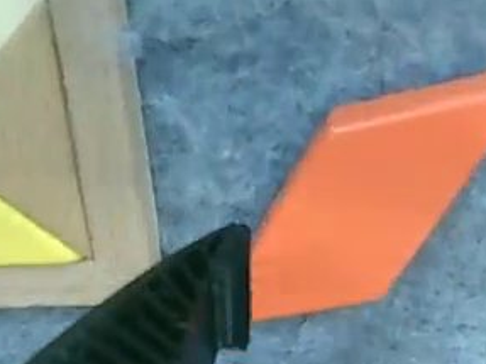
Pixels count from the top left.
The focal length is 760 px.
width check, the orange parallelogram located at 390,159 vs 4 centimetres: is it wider Nope.
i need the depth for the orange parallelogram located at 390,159 12.7 centimetres.
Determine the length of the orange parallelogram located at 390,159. 5.3 centimetres.
